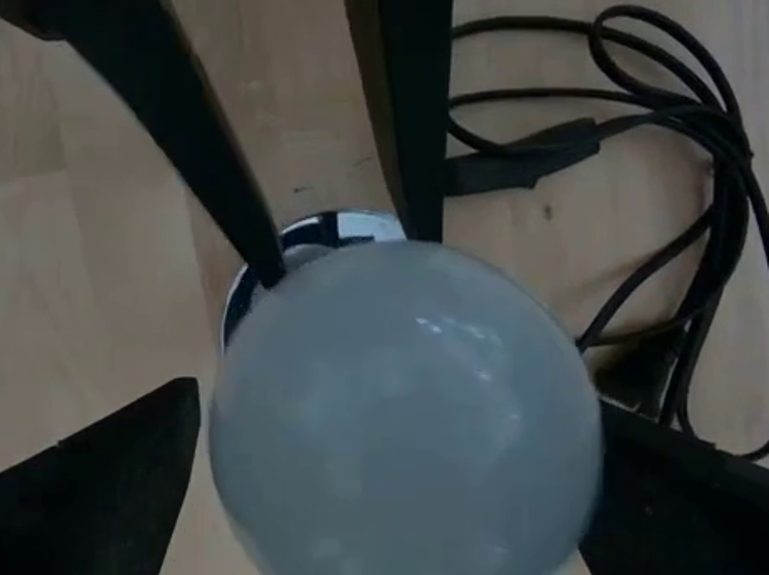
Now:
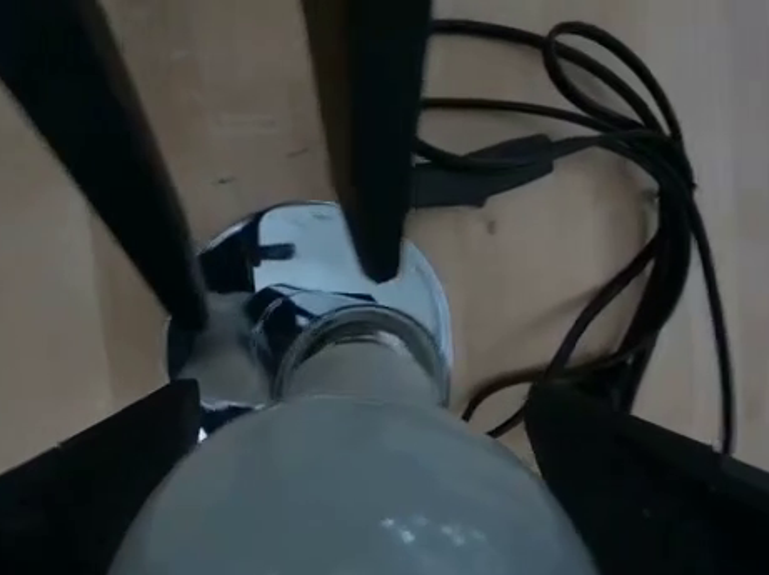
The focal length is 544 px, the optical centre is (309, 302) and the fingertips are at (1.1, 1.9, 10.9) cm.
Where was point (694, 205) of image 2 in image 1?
[750, 172]
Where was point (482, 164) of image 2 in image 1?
[531, 149]
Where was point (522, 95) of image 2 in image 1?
[571, 81]
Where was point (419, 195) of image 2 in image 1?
[468, 181]
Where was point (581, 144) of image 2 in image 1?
[630, 123]
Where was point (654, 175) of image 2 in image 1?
[707, 147]
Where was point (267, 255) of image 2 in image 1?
[347, 243]
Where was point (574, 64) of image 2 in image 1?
[625, 46]
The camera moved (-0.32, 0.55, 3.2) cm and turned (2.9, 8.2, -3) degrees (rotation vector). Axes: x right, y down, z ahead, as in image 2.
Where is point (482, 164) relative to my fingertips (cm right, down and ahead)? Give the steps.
Same point in image 1: (531, 149)
Lens distortion: small
Without the rotation = (531, 149) rotated by (-2.9, -8.2, 3) degrees = (449, 194)
Shift in x = 449 - 482 = -33 px
Pixels from centre = 449 - 309 = 140 px
Depth = (focal length * move right - pixels from centre * move ahead) / shift = (544 * (-0.32) - 140 * 3.2) / (-33) = (-174.08 - 448) / (-33) = -622.08 / (-33) = 18.9 cm
Right of the camera = (x - centre x) * depth / focal length = (482 - 309) * 18.9 / 544 = 6.0 cm
Down from the camera = (y - centre y) * depth / focal length = (164 - 302) * 18.9 / 544 = -4.8 cm
Offset = (right, down, depth) - fingertips = (6.0, -4.8, 18.9) - (1.1, 1.9, 10.9) = (4.9, -6.7, 8.0) cm
Would closing now pinch that exact spot? no
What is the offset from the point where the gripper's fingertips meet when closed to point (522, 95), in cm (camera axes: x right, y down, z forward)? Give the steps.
Same point in image 1: (571, 81)
Lens distortion: small
Without the rotation = (571, 81) rotated by (-2.9, -8.2, 3) degrees = (487, 135)
Shift in y = 135 - 95 = 40 px
Pixels from centre = 135 - 302 = -167 px
Depth = (focal length * move down - pixels from centre * move ahead) / shift = (544 * 0.55 - (-167) * 3.2) / 40 = (299.2 - (-534.4)) / 40 = 833.6 / 40 = 20.8 cm
Right of the camera = (x - centre x) * depth / focal length = (522 - 309) * 20.8 / 544 = 8.1 cm
Down from the camera = (y - centre y) * depth / focal length = (95 - 302) * 20.8 / 544 = -7.9 cm
Offset = (right, down, depth) - fingertips = (8.1, -7.9, 20.8) - (1.1, 1.9, 10.9) = (7.0, -9.8, 9.9) cm
Would closing now pinch that exact spot? no
